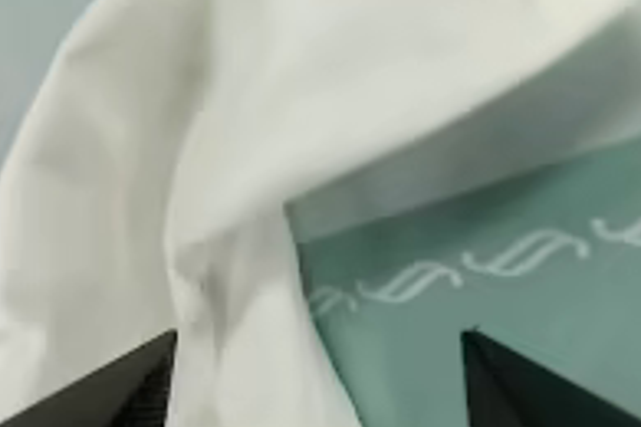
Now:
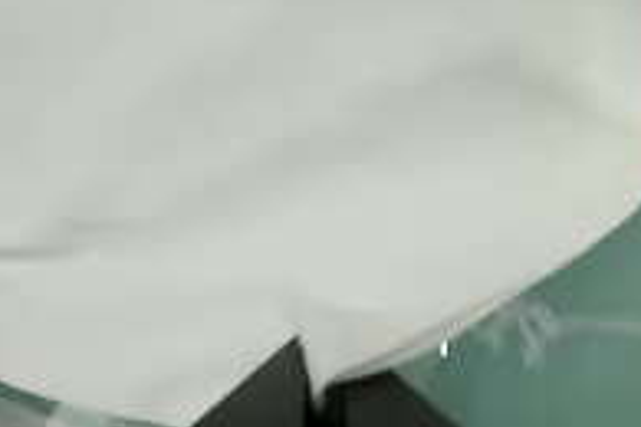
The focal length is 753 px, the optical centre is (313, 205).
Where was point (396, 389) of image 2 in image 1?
on the gripper
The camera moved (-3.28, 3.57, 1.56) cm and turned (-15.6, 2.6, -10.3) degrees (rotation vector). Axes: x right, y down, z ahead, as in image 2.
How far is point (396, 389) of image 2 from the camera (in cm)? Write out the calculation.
In image 1: it moves with the camera, so can't triangulate
Depth by eye ≈ 15.4 cm
